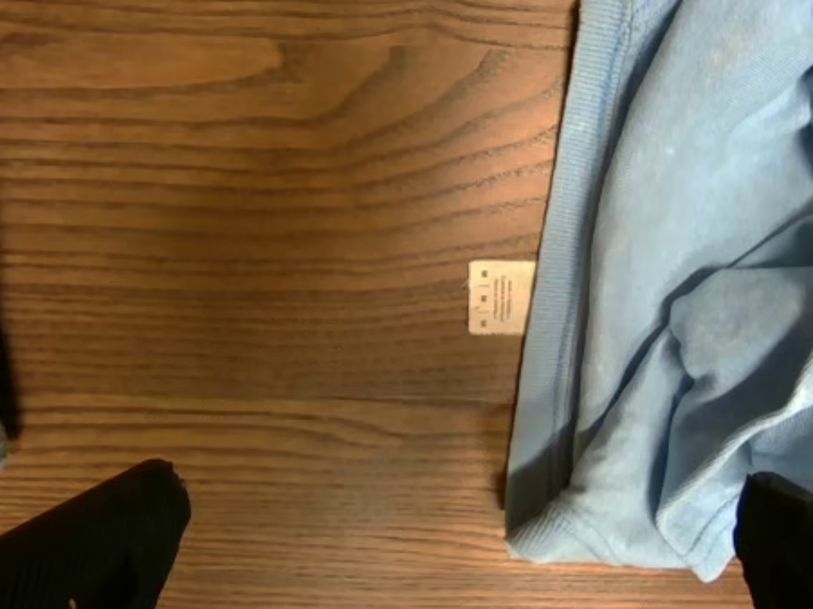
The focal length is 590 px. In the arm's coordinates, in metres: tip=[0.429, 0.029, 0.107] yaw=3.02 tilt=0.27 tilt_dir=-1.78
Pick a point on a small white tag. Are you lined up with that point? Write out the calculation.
Small white tag: pixel (498, 278)
Where the gripper would land: (451, 323)
Offset right in the image ~ 0.016 m
Offset up in the image ~ 0.016 m
Image right, in the arm's axes = (cos(yaw), sin(yaw)) = (cos(3.02), sin(3.02)) = (-0.993, 0.121)
Image up, in the arm's axes = (-sin(yaw), cos(yaw)) = (-0.121, -0.993)
Move = offset right * image right + offset up * image up = 0.016 * (-0.993, 0.121) + 0.016 * (-0.121, -0.993) = (-0.018, -0.014) m
Goal = tip + move = (0.429, 0.029) + (-0.018, -0.014) = (0.411, 0.015) m
Distance to move = sqrt((-0.018)**2 + (-0.014)**2) = 0.023 m
Lined up (within 0.02 m)? 0.023 >= 0.02, so no
